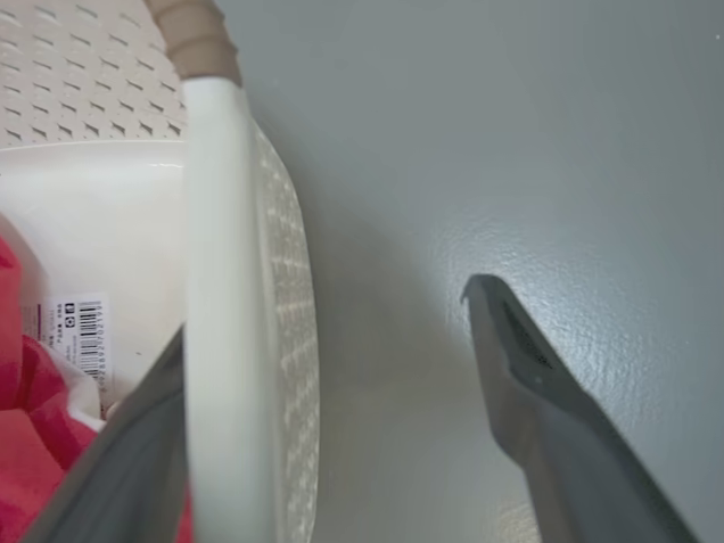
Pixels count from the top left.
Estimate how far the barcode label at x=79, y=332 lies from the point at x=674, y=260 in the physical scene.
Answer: 22.6cm
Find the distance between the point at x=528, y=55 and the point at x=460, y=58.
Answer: 2.6cm
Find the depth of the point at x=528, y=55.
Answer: 21.6cm
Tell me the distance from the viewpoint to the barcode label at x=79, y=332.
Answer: 21.5cm
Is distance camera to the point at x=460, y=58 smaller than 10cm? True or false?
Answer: false
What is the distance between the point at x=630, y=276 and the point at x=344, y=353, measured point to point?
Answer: 10.9cm
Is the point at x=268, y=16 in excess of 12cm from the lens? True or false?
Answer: true
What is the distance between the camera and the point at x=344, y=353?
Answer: 21.8cm
